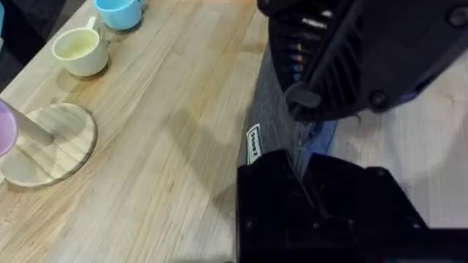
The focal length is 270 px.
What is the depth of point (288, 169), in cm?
15.8
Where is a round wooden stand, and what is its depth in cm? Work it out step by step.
Location: (41, 161)
Endpoints: (31, 186), (74, 105)
Span in pixels = sqrt((74 - 31)**2 + (186 - 105)**2) = 92 px
Real span ~ 9.8 cm
Distance = focal length * real span / span in pixels = 270 * 9.8 / 92 = 28.8 cm
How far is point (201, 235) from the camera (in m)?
0.24
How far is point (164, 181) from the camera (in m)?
0.27
